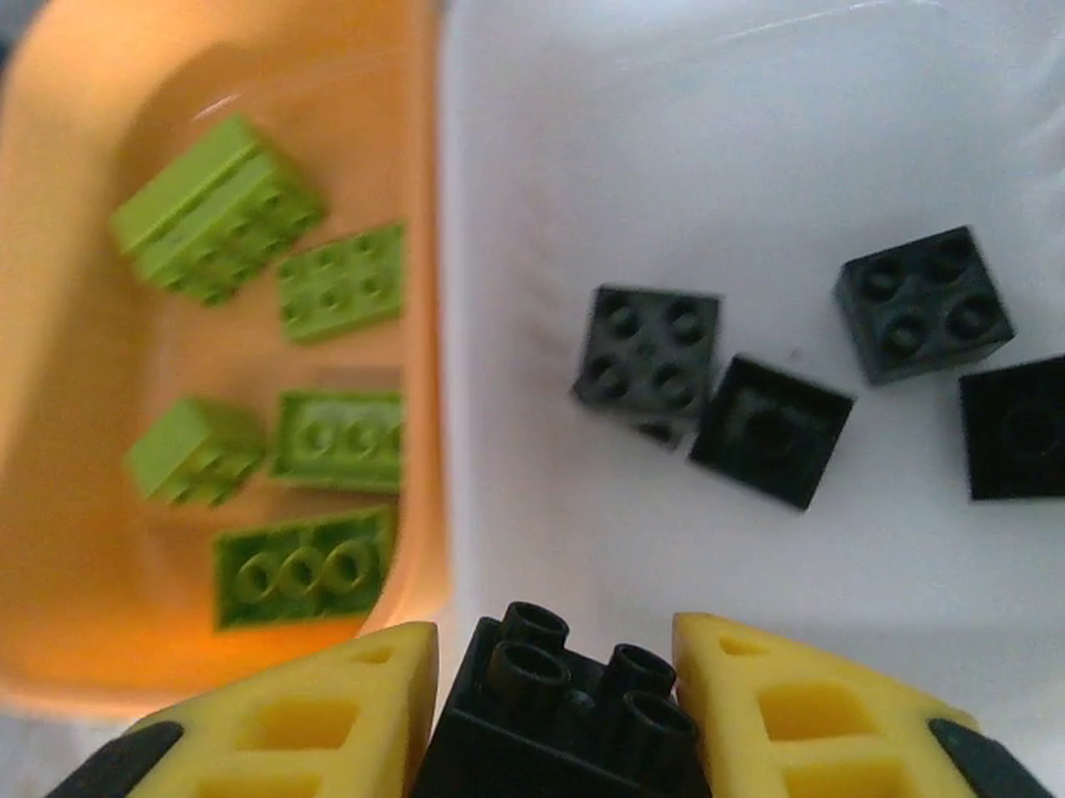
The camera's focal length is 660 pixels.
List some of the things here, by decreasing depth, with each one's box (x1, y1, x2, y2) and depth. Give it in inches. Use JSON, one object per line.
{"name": "green toy brick", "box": [280, 223, 406, 344], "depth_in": 9.0}
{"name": "green toy brick", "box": [111, 116, 323, 304], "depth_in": 8.9}
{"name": "orange plastic tray", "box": [0, 0, 446, 715], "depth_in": 8.8}
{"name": "green toy brick", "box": [271, 391, 404, 492], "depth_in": 8.6}
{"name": "green toy brick", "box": [125, 397, 266, 505], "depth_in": 8.3}
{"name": "white plastic tray", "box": [441, 0, 1065, 791], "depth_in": 8.1}
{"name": "green toy brick", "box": [215, 507, 394, 628], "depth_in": 7.8}

